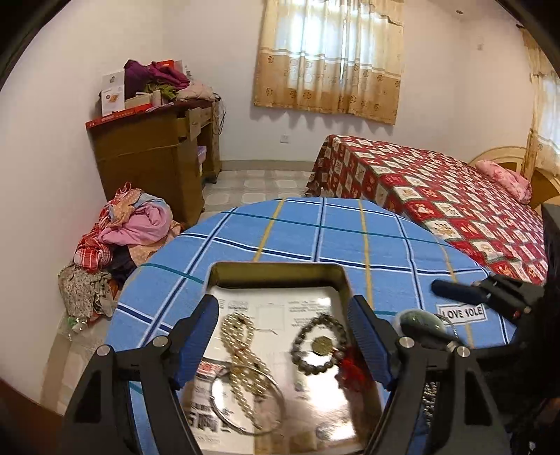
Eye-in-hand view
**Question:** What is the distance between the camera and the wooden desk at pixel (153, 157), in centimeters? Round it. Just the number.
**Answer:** 91

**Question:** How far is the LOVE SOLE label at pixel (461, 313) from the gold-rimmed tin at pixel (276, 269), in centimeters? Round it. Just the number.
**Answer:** 28

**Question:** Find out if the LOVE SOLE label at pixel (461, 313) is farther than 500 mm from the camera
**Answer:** no

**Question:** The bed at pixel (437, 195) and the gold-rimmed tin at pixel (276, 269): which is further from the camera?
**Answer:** bed

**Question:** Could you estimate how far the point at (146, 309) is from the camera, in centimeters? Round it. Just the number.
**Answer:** 20

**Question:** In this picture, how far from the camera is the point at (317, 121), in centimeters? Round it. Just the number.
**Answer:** 191

